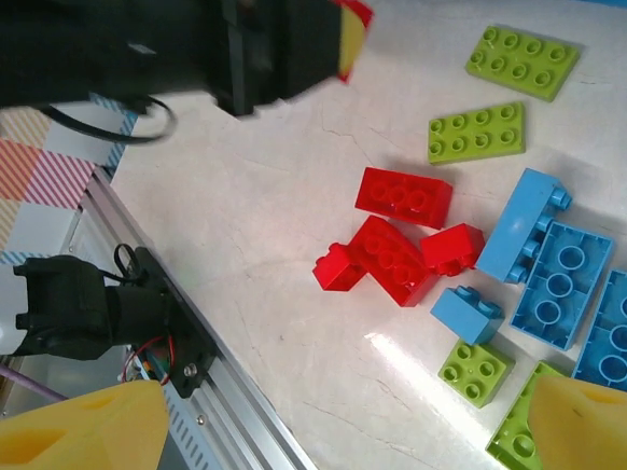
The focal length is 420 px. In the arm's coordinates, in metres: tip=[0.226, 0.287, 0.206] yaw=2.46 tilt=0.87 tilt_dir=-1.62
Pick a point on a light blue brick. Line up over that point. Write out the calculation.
Light blue brick: pixel (540, 195)
Going straight down, the gripper lands at: (534, 353)
Offset right in the picture ≈ 0.017 m
Offset up in the picture ≈ 0.086 m
Picture right, in the arm's axes = (cos(yaw), sin(yaw)) = (cos(2.46), sin(2.46)) = (-0.777, 0.630)
Picture up, in the arm's axes = (-sin(yaw), cos(yaw)) = (-0.630, -0.777)
Move = offset right · picture right + offset up · picture up = 0.017 · (-0.777, 0.630) + 0.086 · (-0.630, -0.777) = (-0.067, -0.056) m
New position = tip + move = (0.226, 0.287) + (-0.067, -0.056) = (0.159, 0.231) m
Length of the move = √((-0.067)² + (-0.056)²) = 0.087 m
Lined up to begin with (within 0.02 m)? 0.087 ≥ 0.02, so no
